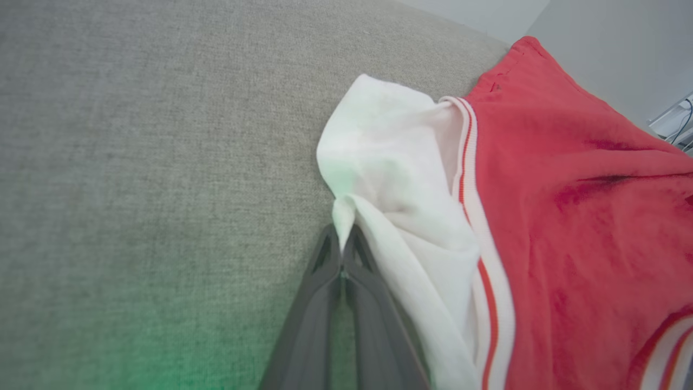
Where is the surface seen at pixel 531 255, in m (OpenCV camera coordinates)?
(0.091, 0.033, 0.127)

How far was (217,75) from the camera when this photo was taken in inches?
4.87

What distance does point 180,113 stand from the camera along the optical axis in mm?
108

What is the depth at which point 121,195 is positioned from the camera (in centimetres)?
8.6

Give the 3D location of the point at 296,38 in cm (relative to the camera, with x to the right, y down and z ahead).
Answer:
(-2.9, -9.0, 15.9)

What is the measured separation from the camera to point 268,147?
11.1cm

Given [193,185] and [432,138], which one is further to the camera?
[432,138]

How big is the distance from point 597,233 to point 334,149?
6.42 inches

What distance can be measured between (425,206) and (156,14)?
0.170 meters

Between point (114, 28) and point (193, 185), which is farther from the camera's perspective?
point (114, 28)

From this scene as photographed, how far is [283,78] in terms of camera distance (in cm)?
13.5

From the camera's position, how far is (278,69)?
5.42 inches

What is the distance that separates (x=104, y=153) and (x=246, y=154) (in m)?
0.048

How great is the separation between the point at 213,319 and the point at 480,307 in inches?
3.60

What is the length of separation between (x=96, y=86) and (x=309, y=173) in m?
0.093

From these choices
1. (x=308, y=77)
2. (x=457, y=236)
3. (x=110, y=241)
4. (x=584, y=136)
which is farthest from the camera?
(x=584, y=136)

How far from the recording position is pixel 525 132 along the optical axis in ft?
0.540

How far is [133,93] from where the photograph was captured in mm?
106

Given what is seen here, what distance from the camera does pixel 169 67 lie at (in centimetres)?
11.9

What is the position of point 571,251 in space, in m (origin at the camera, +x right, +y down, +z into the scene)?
(0.122, 0.035, 0.139)

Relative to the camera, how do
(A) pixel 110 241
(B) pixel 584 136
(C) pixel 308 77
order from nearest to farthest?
(A) pixel 110 241, (C) pixel 308 77, (B) pixel 584 136

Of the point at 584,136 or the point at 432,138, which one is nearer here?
the point at 432,138
